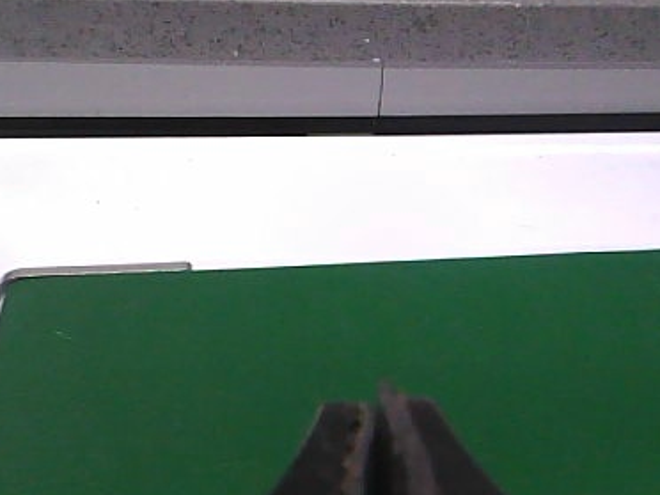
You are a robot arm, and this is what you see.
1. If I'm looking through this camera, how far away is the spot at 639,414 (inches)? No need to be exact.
13
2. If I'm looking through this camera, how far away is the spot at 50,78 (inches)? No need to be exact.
21
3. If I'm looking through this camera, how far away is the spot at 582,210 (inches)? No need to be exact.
20
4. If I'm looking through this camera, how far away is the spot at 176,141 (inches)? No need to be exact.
22
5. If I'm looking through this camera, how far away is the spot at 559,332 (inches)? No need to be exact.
14
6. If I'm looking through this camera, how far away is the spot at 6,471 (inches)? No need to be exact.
12
